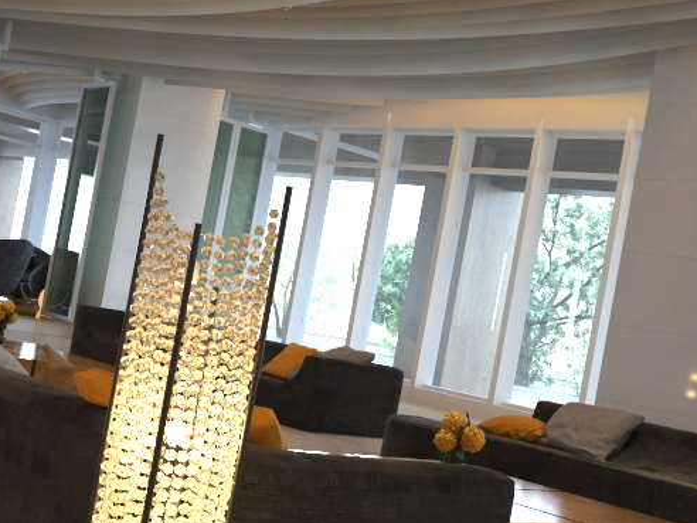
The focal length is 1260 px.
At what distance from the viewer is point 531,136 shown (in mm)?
15117

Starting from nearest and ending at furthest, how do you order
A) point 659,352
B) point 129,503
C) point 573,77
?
point 129,503, point 659,352, point 573,77

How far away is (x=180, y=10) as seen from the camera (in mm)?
12579

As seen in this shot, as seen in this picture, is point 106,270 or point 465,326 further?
point 106,270

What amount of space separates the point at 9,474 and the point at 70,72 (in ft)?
49.1

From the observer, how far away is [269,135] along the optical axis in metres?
18.8

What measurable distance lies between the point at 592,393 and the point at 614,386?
3.41 meters

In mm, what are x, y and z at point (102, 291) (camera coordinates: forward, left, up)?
(16858, 3159, -401)

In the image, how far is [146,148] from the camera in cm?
1707

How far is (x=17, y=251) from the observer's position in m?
19.7

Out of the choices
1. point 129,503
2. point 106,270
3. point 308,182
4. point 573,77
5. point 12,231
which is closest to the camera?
point 129,503

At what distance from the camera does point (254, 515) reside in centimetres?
285

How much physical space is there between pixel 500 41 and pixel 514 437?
4869 mm

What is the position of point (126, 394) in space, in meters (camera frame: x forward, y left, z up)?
(2.30, 0.39, -0.24)

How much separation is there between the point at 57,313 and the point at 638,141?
8146mm

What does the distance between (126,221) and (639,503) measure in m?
11.0

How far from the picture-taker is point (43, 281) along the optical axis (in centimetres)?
2079

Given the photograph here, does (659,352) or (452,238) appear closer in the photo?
(659,352)

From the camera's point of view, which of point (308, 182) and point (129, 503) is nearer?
point (129, 503)

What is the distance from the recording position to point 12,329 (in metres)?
16.4

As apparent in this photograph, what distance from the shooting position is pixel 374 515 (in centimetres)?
306

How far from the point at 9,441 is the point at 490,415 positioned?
11295mm

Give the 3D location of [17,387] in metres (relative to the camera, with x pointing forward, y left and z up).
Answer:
(3.71, 0.93, -0.36)
